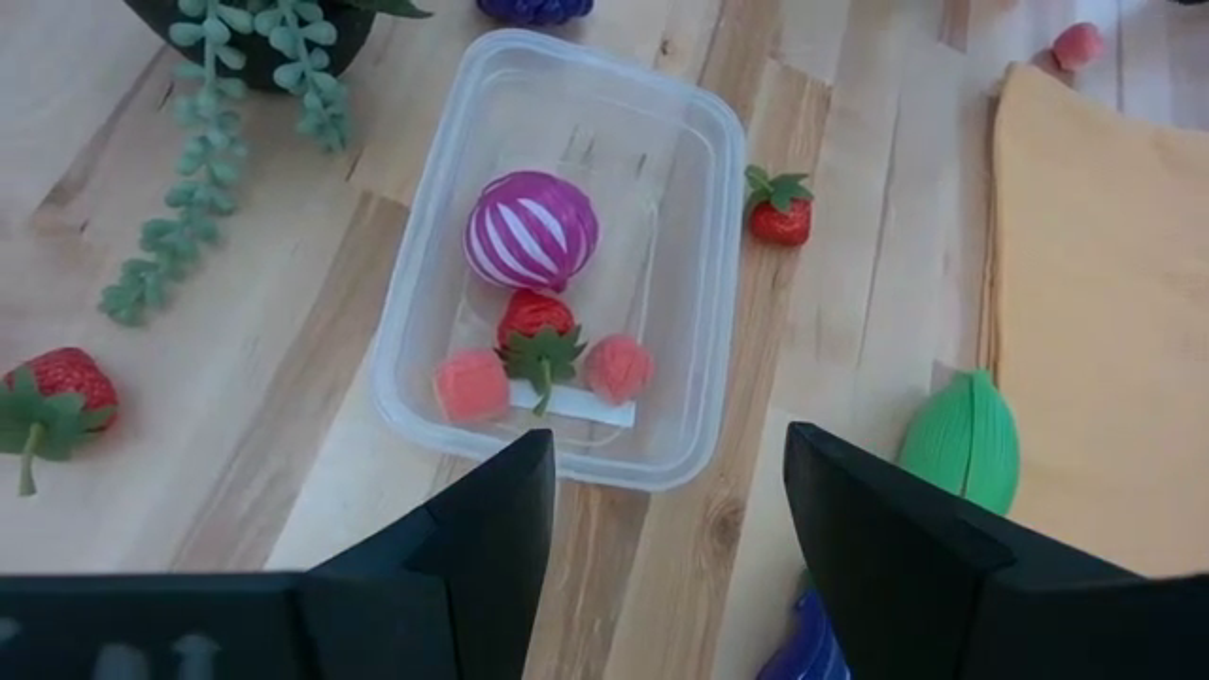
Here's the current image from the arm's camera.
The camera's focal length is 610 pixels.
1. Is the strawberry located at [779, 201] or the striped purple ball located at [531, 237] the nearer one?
the striped purple ball
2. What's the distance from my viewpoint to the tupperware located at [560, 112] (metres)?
0.306 metres
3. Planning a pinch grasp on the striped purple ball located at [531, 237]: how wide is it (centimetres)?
4.8 centimetres
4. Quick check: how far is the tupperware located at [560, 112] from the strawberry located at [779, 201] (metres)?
0.117 metres
